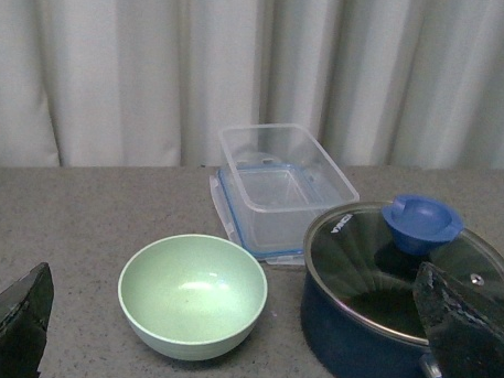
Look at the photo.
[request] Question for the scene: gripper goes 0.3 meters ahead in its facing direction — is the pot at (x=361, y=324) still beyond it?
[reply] no
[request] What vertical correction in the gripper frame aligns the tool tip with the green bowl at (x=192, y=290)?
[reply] down 10.1 inches
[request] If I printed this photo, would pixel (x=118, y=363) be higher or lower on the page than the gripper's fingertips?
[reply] lower
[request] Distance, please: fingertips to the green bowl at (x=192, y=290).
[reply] 14.2 inches
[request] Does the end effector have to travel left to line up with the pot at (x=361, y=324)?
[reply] no
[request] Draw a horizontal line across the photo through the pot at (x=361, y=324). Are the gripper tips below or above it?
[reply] above
